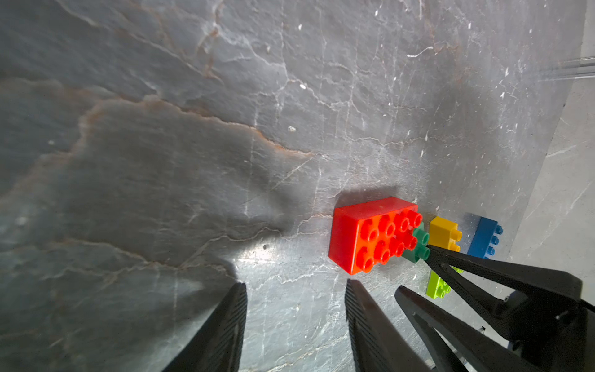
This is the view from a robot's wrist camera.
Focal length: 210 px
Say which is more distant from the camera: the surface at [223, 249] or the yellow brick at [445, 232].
the yellow brick at [445, 232]

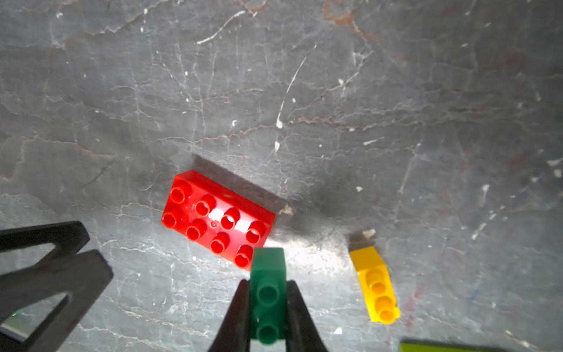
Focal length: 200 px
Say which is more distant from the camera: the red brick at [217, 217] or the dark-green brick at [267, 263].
the red brick

